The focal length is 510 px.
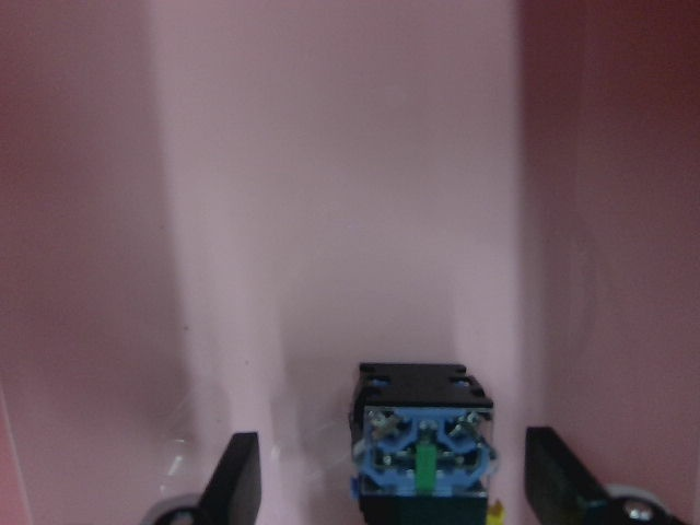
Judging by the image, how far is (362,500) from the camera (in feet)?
0.425

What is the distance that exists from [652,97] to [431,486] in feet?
0.390

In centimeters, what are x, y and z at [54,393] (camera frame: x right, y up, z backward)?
(-8.8, -3.8, -15.0)

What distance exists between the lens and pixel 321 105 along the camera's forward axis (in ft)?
0.447

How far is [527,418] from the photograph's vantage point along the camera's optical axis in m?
0.156

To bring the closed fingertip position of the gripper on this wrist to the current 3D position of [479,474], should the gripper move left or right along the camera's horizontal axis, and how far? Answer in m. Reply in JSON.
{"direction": "right", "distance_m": 0.020}

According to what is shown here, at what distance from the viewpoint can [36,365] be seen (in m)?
0.148

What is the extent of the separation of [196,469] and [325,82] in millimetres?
121

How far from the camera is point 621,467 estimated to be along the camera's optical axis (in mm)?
160

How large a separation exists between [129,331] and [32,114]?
6.4cm

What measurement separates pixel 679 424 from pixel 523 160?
0.320 feet

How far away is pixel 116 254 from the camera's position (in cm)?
14.2

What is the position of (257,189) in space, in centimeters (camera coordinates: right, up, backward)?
(-2.6, 2.1, -14.0)

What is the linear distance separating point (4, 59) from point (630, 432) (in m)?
0.208

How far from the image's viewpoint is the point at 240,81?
13.5 cm

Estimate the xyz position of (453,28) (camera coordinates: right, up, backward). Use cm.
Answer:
(2.7, 6.2, -13.3)

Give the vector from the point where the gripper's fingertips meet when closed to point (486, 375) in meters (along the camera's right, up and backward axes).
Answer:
(0.028, 0.024, 0.008)

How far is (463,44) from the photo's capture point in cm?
13.4

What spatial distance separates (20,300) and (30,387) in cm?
2.7

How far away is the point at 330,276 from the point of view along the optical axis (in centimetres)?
14.6

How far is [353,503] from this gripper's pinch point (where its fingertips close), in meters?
0.021
